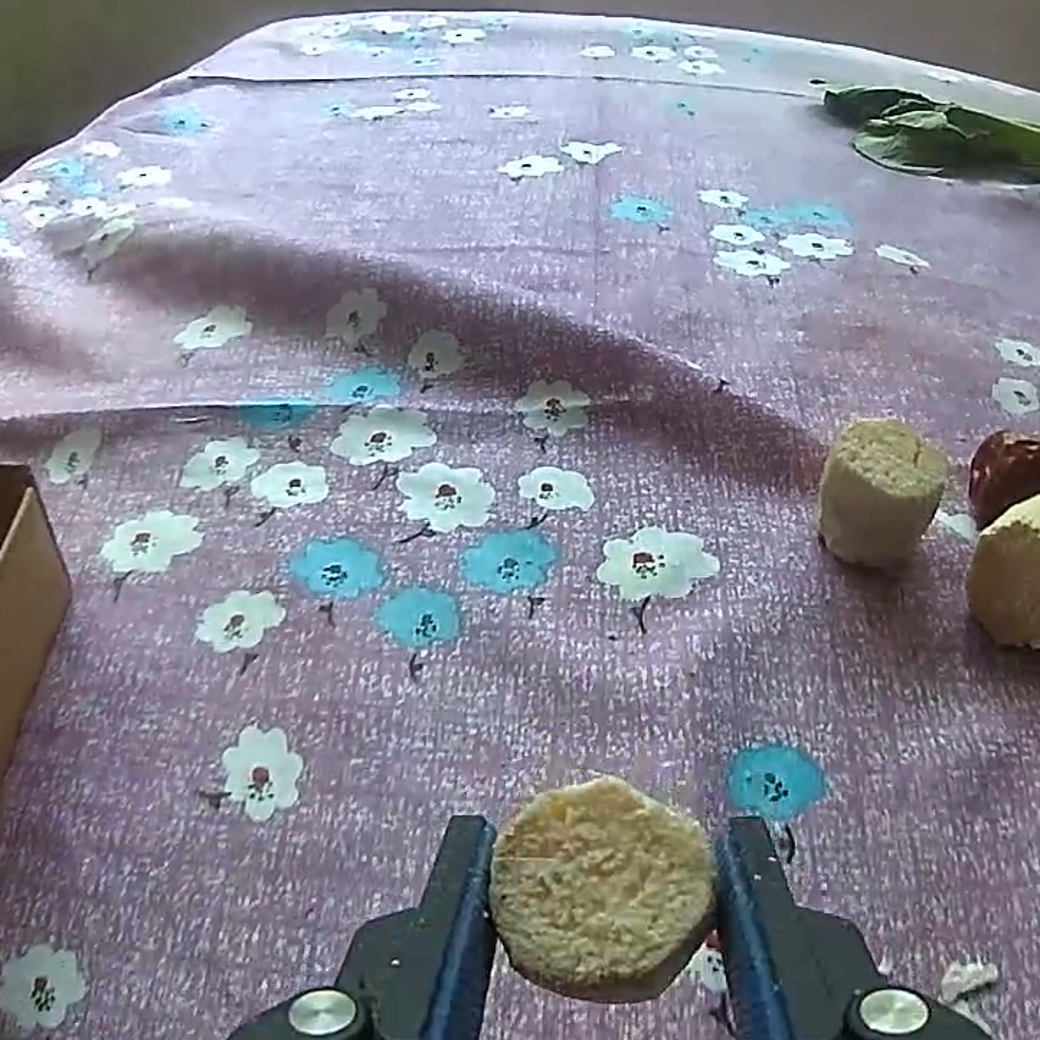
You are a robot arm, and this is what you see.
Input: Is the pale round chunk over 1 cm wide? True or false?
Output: true
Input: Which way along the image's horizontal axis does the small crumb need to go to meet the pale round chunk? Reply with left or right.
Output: left
